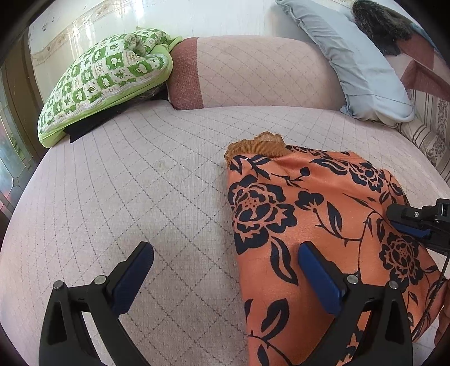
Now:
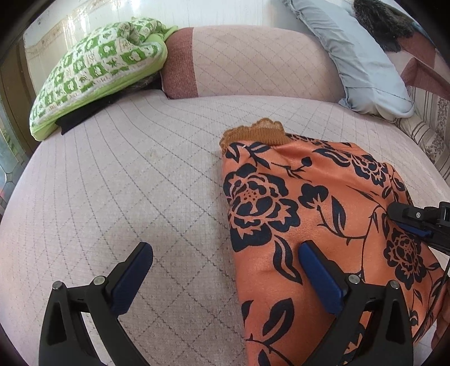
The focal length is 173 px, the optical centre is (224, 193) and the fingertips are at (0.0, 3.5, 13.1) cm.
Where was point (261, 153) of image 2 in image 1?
[262, 165]
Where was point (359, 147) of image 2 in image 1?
[357, 156]
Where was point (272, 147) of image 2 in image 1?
[273, 159]
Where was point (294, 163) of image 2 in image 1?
[292, 173]
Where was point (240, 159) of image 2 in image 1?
[242, 171]
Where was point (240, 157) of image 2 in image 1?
[242, 169]
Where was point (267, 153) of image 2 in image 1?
[268, 165]
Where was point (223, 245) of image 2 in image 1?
[228, 250]
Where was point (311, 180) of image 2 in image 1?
[308, 189]
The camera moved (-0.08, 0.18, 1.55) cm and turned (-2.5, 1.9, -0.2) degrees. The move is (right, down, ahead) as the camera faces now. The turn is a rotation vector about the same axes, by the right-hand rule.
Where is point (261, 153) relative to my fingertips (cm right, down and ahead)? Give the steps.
In image 1: (262, 165)
Lens distortion: small
Without the rotation = (262, 165) rotated by (2.5, -1.9, 0.2) degrees = (256, 158)
Shift in x = 256 − 261 = -5 px, too small to triangulate
Depth ≈ 15.1 cm
Right of the camera ≈ 3.4 cm
Down from the camera ≈ -3.6 cm
From the fingertips = (right, down, depth) − fingertips = (3.4, -3.6, 15.1) − (0.0, 3.5, 13.1) = (3.4, -7.1, 2.0) cm
Between the fingers? no
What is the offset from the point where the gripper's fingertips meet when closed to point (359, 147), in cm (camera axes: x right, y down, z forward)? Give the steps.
In image 1: (357, 156)
Lens distortion: too large to triangulate
Depth ≈ 18.7 cm
Right of the camera ≈ 19.5 cm
Down from the camera ≈ -6.6 cm
From the fingertips = (right, down, depth) − fingertips = (19.5, -6.6, 18.7) − (0.0, 3.5, 13.1) = (19.5, -10.1, 5.6) cm
Between the fingers? no
